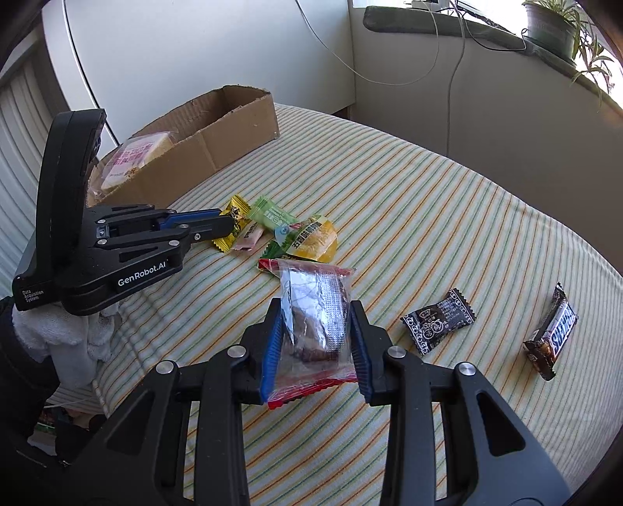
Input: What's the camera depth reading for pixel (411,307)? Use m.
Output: It's 0.142 m away.
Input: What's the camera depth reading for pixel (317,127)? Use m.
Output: It's 0.292 m away.
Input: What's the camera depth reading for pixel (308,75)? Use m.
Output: It's 0.462 m away.
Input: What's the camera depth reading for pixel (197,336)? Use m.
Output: It's 0.144 m away.
